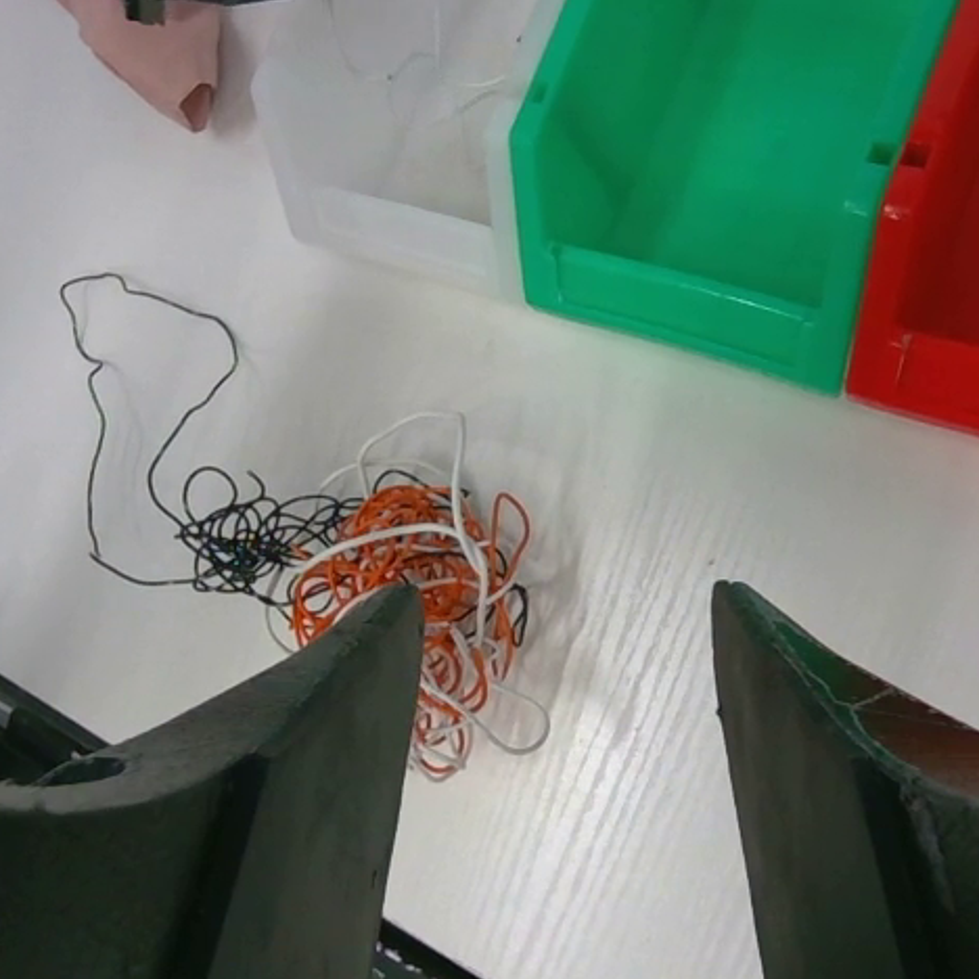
For alignment with the pink cloth at (160, 55), the direction of travel is left.
Measured along the approach axis, the fingertips are short of the pink cloth at (160, 55) by 34.6 centimetres.
